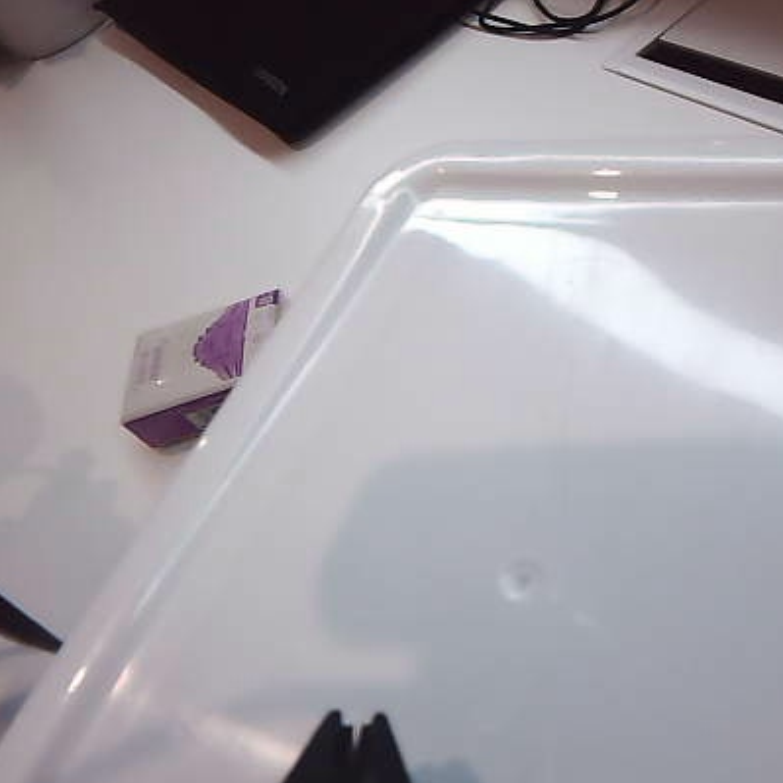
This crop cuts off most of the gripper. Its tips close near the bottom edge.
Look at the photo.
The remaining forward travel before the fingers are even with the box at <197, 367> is 273 millimeters.
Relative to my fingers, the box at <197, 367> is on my left.
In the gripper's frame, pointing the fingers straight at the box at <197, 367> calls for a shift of 103 millimeters left and 107 millimeters down.
